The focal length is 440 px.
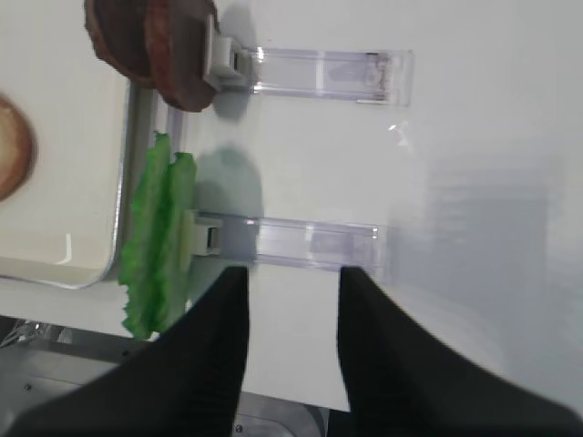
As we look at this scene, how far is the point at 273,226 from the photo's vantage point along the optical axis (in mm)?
329

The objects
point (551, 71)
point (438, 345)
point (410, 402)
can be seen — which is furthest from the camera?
point (551, 71)

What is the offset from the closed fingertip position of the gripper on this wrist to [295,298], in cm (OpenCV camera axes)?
(0.1, 3.6, 20.7)

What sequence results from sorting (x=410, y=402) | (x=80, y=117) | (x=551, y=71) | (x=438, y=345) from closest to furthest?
(x=410, y=402), (x=438, y=345), (x=551, y=71), (x=80, y=117)

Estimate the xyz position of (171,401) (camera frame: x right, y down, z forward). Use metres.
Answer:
(-0.016, 0.026, 0.060)

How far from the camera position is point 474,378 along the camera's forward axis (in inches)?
2.67

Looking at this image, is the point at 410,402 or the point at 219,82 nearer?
the point at 410,402

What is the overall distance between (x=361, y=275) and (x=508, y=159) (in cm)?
23.8

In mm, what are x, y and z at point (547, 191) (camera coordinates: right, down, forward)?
(171, -8, 303)

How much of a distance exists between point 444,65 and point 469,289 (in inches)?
6.20

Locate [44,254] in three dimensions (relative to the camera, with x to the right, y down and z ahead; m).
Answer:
(-0.197, 0.040, 0.353)

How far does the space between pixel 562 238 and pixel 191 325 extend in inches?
11.54

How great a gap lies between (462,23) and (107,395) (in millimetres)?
326

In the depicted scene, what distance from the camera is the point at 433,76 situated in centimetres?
31.5

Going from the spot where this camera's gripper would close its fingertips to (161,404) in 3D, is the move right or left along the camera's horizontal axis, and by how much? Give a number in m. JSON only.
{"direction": "left", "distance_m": 0.017}

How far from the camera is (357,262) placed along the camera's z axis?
1.049 feet

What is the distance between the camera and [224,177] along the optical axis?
13.22 inches

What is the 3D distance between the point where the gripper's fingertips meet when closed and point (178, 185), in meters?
0.17

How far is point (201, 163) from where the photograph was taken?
33.9 cm

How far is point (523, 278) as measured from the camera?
304 millimetres

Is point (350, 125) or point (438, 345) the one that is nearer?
point (438, 345)

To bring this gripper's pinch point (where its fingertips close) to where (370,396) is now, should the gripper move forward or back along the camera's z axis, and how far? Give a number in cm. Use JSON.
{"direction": "back", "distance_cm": 3.5}

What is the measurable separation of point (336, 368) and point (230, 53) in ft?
0.76

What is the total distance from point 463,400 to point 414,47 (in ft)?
0.97

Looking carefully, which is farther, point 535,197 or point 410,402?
point 535,197

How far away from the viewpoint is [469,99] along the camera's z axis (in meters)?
0.31

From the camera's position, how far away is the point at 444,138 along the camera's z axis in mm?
313
